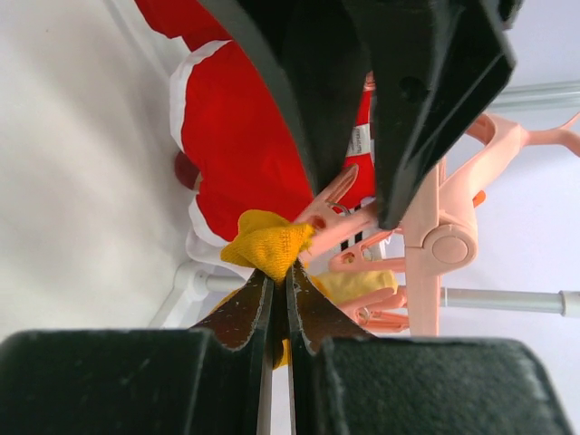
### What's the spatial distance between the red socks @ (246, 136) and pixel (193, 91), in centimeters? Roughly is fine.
7 centimeters

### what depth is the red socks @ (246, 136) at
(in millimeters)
347 millimeters

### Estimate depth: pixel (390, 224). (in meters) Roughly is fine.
0.15 meters

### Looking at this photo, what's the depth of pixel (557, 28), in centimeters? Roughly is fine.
54 centimeters

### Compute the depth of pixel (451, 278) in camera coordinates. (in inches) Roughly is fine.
20 inches

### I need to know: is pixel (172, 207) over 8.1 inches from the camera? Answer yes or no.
yes

